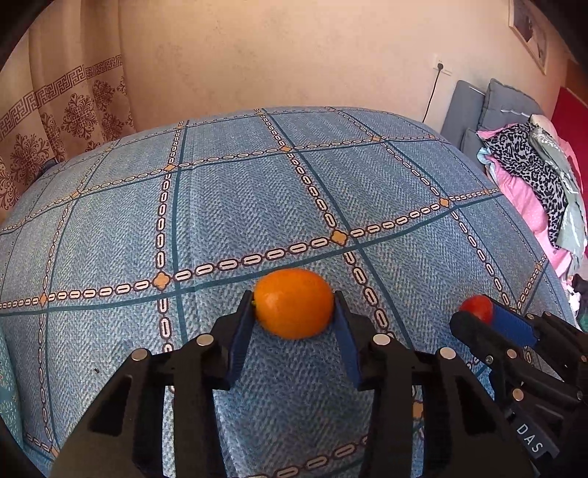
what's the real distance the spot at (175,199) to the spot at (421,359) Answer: I get 0.198 metres.
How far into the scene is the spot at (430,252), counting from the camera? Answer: About 0.157 metres.
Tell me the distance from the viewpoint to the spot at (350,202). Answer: Close to 0.183 metres.
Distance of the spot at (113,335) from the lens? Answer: It's roughly 0.099 metres from the lens.
